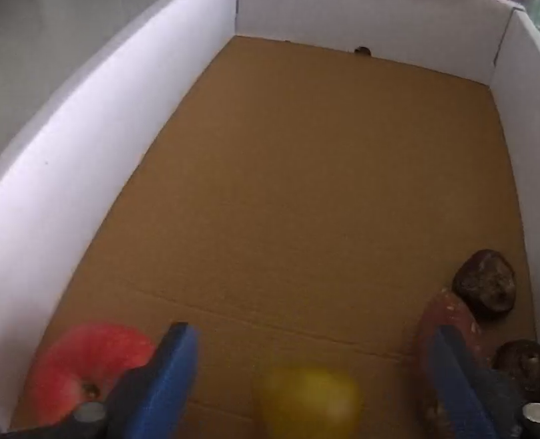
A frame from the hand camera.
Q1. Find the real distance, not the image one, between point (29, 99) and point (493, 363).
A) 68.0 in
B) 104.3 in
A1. A

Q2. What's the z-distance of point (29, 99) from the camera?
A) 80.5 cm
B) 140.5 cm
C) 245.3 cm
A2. B

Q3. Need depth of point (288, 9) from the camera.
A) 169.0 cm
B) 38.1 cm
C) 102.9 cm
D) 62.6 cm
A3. B

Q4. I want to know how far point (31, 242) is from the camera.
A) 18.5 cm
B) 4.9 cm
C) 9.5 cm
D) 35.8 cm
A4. A

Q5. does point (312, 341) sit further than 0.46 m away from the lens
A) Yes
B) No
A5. B

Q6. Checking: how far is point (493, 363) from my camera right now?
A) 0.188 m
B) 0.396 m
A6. A

